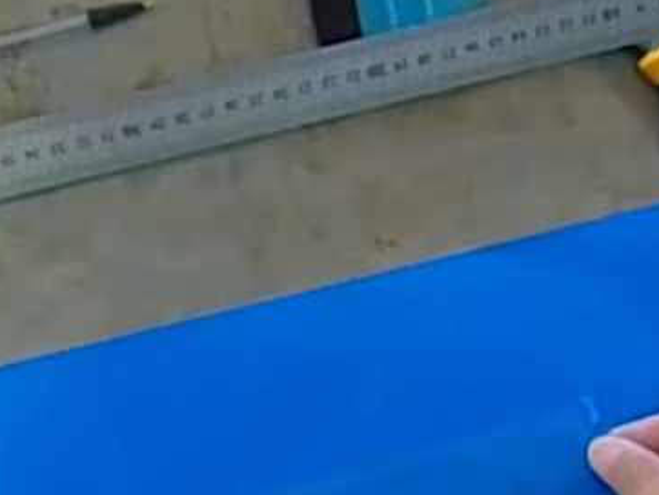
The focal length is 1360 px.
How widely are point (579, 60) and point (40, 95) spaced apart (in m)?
0.219

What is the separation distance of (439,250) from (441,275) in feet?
0.034

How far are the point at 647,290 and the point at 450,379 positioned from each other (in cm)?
8.9

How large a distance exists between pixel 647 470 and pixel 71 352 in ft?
0.747

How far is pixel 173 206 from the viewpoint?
0.538 m

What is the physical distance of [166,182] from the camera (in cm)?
53.6

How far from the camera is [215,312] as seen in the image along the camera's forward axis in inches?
21.36

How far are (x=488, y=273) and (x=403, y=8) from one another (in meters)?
0.113

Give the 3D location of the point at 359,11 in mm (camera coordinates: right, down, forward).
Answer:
(12, -94, 545)

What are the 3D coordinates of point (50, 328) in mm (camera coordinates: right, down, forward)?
(-110, 32, 531)

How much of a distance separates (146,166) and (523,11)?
0.540 feet

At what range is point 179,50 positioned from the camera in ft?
1.770

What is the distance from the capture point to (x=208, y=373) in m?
0.544

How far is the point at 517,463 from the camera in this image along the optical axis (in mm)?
554

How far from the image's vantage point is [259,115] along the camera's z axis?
0.539 m

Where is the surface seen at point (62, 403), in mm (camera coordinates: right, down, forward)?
(-105, 61, 533)

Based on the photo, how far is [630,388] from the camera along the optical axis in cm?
56.0

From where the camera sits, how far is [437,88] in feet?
1.805
